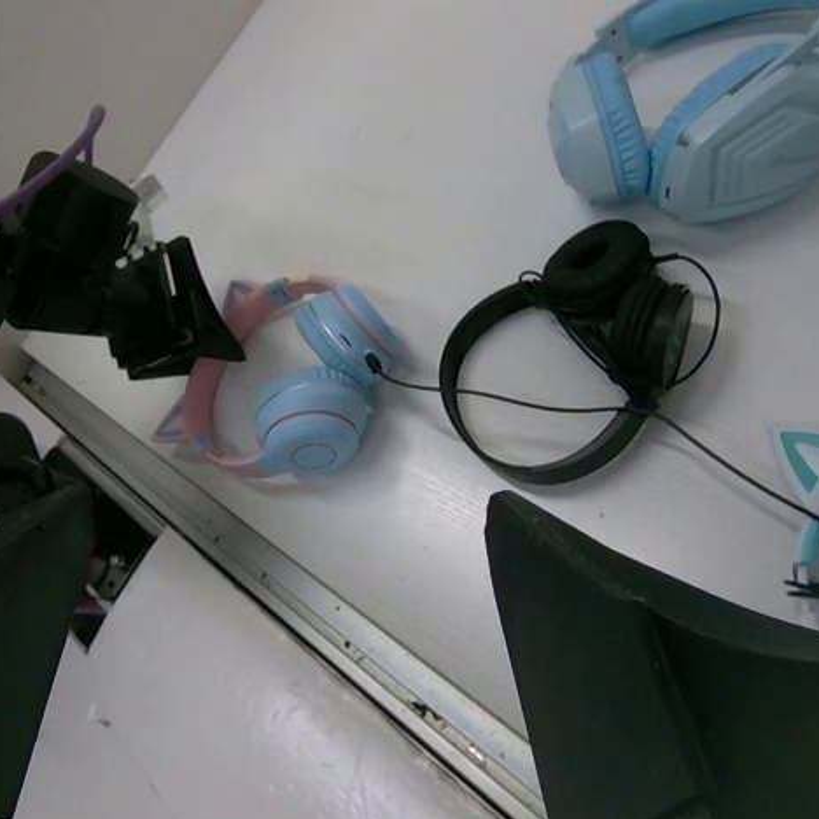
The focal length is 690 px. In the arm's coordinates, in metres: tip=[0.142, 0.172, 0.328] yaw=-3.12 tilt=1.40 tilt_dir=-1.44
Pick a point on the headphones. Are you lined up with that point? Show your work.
Headphones: pixel (758, 130)
Where the gripper would land, going straight down: (594, 678)
Offset right in the image ~ 0.156 m
Offset up in the image ~ 0.273 m
Image right, in the arm's axes = (cos(yaw), sin(yaw)) = (cos(-3.12), sin(-3.12)) = (-1.000, -0.022)
Image up, in the arm's axes = (-sin(yaw), cos(yaw)) = (0.022, -1.000)
Move = offset right * image right + offset up * image up = 0.156 * (-1.000, -0.022) + 0.273 * (0.022, -1.000) = (-0.150, -0.276) m
Goal = tip + move = (0.142, 0.172) + (-0.150, -0.276) = (-0.008, -0.104) m
Length of the move = sqrt((-0.150)**2 + (-0.276)**2) = 0.314 m
Lined up (within 0.02 m)? 0.314 >= 0.02, so no
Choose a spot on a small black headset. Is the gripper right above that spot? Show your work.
Small black headset: pixel (625, 315)
Where the gripper would land, going straight down: (594, 678)
Offset right in the image ~ 0.064 m
Offset up in the image ~ 0.185 m
Image right, in the arm's axes = (cos(yaw), sin(yaw)) = (cos(-3.12), sin(-3.12)) = (-1.000, -0.022)
Image up, in the arm's axes = (-sin(yaw), cos(yaw)) = (0.022, -1.000)
Move = offset right * image right + offset up * image up = 0.064 * (-1.000, -0.022) + 0.185 * (0.022, -1.000) = (-0.060, -0.186) m
Goal = tip + move = (0.142, 0.172) + (-0.060, -0.186) = (0.082, -0.014) m
Length of the move = sqrt((-0.060)**2 + (-0.186)**2) = 0.195 m
Lined up (within 0.02 m)? 0.195 >= 0.02, so no
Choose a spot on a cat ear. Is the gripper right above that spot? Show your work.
Cat ear: pixel (812, 455)
Where the gripper would land, going straight down: (594, 678)
Offset right in the image ~ 0.132 m
Offset up in the image ~ 0.098 m
Image right, in the arm's axes = (cos(yaw), sin(yaw)) = (cos(-3.12), sin(-3.12)) = (-1.000, -0.022)
Image up, in the arm's axes = (-sin(yaw), cos(yaw)) = (0.022, -1.000)
Move = offset right * image right + offset up * image up = 0.132 * (-1.000, -0.022) + 0.098 * (0.022, -1.000) = (-0.130, -0.101) m
Goal = tip + move = (0.142, 0.172) + (-0.130, -0.101) = (0.012, 0.071) m
Length of the move = sqrt((-0.130)**2 + (-0.101)**2) = 0.165 m
Lined up (within 0.02 m)? 0.165 >= 0.02, so no
